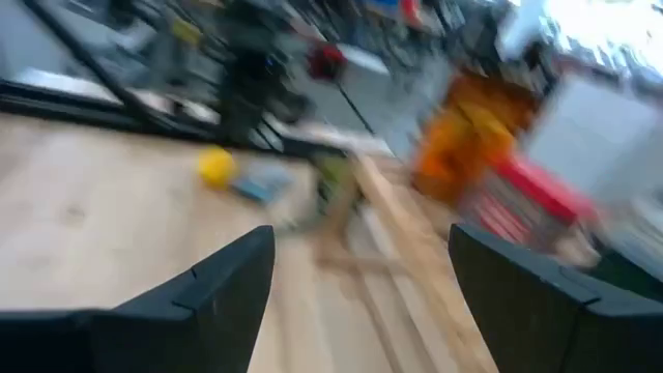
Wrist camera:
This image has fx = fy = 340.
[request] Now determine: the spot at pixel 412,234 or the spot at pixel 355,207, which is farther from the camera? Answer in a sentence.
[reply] The spot at pixel 355,207 sits farther back.
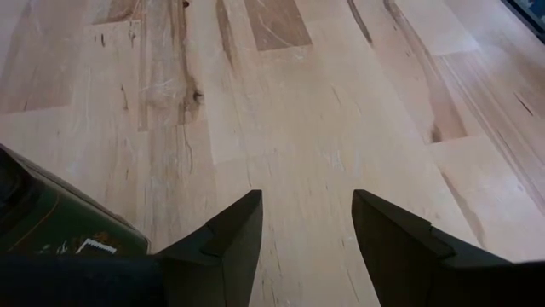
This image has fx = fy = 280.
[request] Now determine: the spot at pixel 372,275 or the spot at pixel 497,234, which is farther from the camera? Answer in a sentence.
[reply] The spot at pixel 497,234 sits farther back.
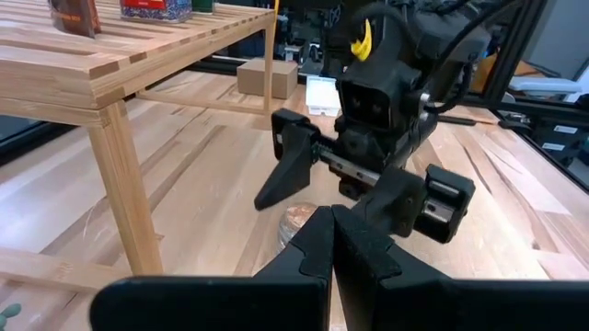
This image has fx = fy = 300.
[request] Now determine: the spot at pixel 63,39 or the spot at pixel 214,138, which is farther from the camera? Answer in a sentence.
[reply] The spot at pixel 214,138 sits farther back.
